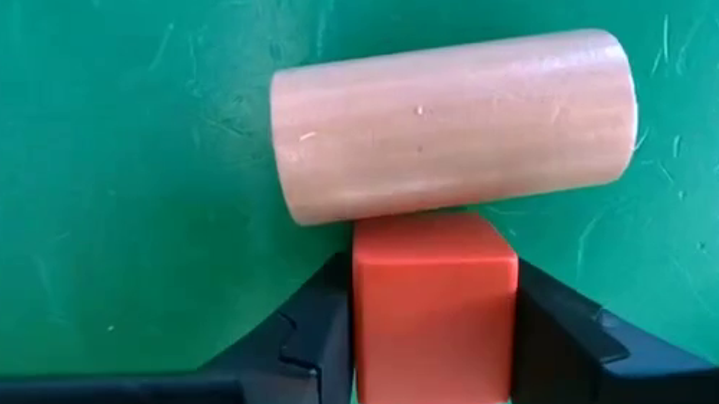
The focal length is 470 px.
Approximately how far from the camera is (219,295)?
123mm

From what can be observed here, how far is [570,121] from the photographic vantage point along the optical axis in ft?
0.253

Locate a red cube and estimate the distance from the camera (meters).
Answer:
(433, 308), 0.081 meters

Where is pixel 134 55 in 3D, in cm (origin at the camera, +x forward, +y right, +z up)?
(10.9, -5.1, 3.3)

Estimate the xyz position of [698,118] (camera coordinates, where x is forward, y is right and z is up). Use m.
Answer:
(0.111, 0.085, 0.021)

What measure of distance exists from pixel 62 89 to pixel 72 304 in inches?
2.09

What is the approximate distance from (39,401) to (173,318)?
0.092 meters

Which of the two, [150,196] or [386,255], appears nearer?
[386,255]

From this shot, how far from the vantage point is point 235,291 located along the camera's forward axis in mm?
123

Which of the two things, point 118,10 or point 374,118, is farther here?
point 118,10

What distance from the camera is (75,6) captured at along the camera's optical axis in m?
0.107

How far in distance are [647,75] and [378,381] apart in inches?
3.74

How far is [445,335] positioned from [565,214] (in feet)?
0.181

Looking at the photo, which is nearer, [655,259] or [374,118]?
[374,118]

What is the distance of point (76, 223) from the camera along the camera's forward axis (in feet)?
0.387

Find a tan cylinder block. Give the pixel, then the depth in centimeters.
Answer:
[452, 124], 7.8 centimeters

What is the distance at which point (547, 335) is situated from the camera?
0.076 m

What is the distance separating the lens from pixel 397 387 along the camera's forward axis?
0.085 meters

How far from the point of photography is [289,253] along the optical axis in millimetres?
120
